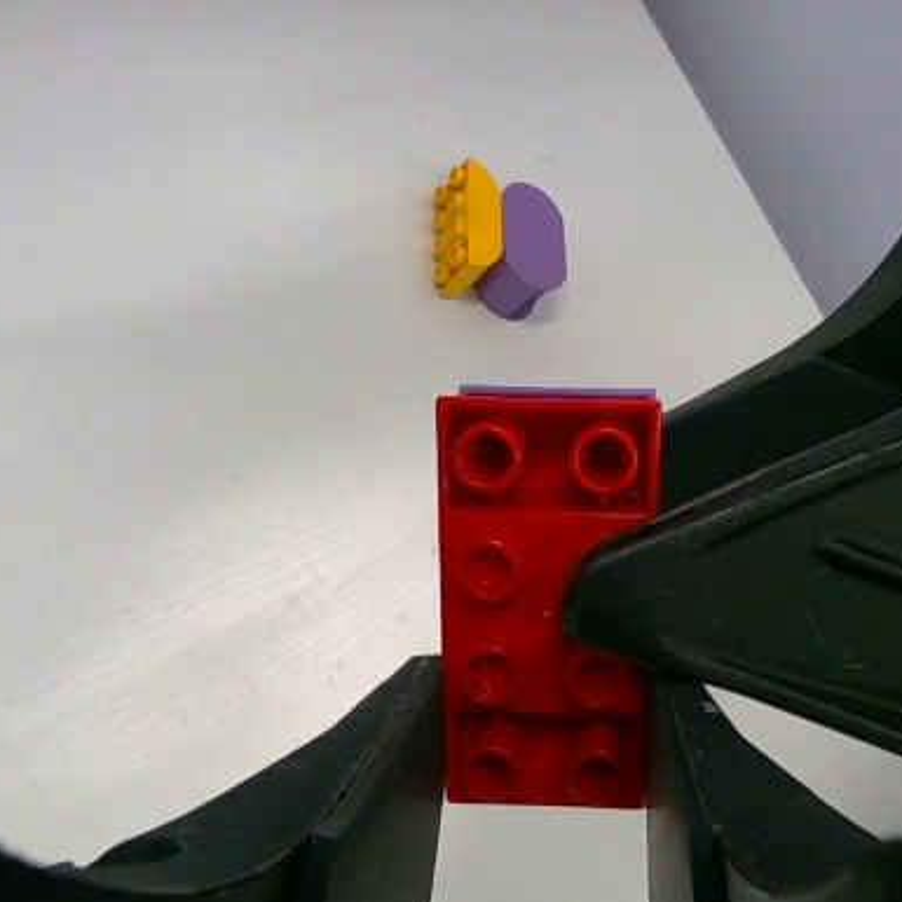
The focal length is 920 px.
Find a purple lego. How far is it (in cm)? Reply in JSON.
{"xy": [530, 268], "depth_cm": 45.3}
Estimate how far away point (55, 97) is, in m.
0.37
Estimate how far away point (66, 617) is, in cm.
31.7
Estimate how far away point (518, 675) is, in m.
0.13
